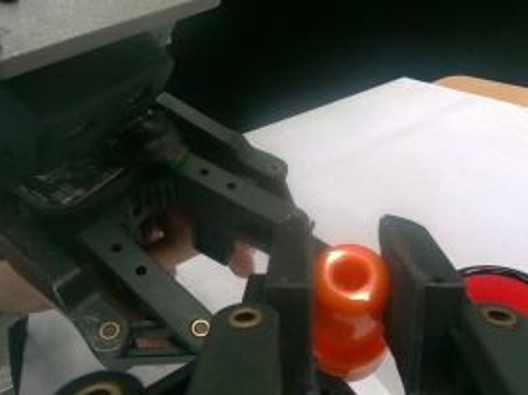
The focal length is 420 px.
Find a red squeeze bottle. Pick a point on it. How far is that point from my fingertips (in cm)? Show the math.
Where the fingertips would meet: at (342, 260), depth ≈ 11.2 cm
Red squeeze bottle: at (351, 294), depth ≈ 9.1 cm
Forward = object depth − fingertip depth = 9.1 − 11.2 = -2.1 cm
Right of the fingertips ≈ 0.0 cm
Down from the fingertips ≈ 0.6 cm
Total distance = √(forward² + right² + down²) = √((-2.1)² + 0.0² + 0.6²) = 2.2 cm
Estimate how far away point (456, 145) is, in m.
0.393
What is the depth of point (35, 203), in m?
0.110
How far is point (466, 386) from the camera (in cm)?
7.1
